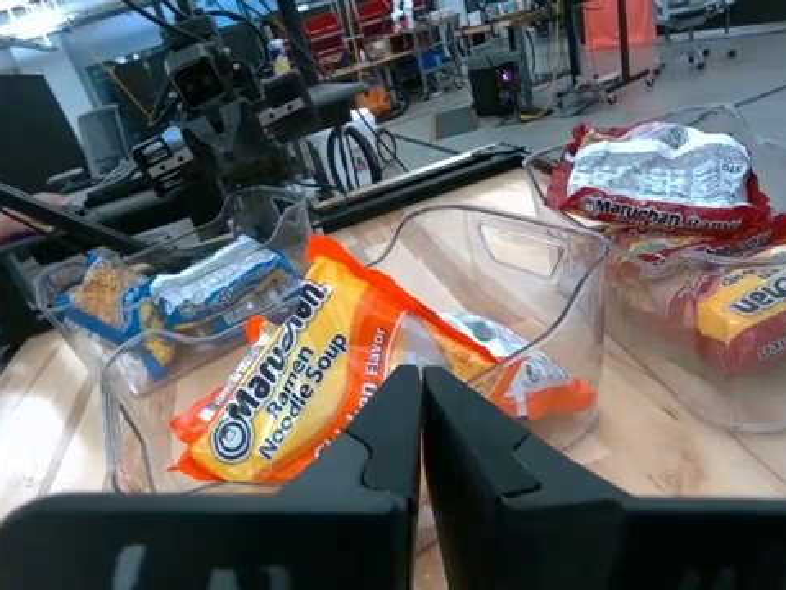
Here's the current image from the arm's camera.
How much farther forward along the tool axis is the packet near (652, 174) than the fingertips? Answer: roughly 28.5 cm
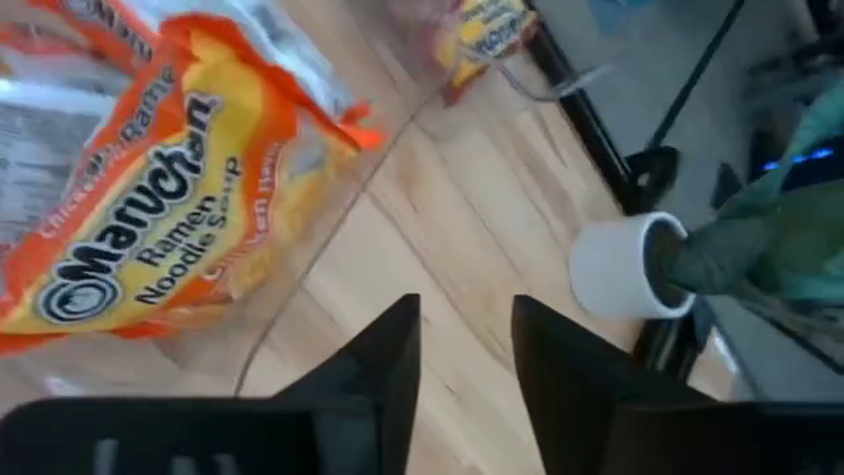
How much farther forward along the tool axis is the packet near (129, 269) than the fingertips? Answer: roughly 4.1 cm
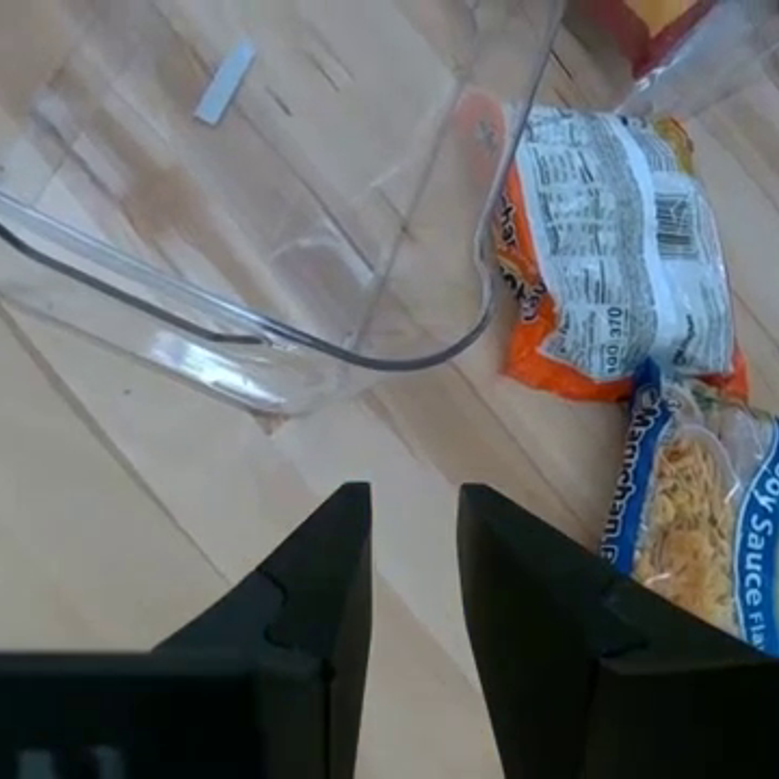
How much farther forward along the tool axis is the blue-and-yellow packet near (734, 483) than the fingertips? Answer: roughly 13.9 cm
